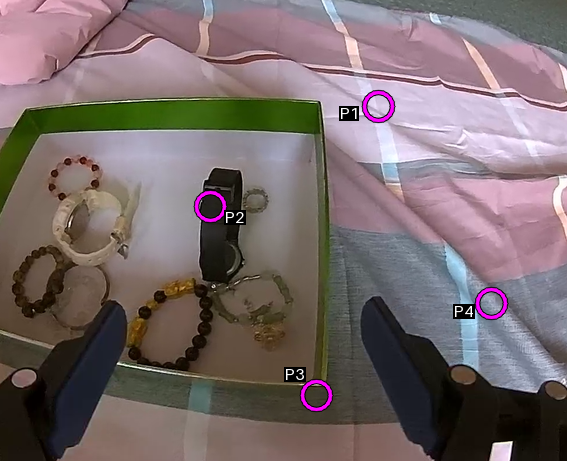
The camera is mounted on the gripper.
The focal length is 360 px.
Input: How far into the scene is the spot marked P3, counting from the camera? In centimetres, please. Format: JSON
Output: {"result_cm": 23}
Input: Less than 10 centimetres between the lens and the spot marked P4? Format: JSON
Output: {"result": false}
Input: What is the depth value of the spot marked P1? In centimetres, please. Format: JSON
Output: {"result_cm": 37}
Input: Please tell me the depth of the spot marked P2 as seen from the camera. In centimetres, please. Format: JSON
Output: {"result_cm": 23}
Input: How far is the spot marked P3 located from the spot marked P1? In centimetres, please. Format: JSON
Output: {"result_cm": 30}
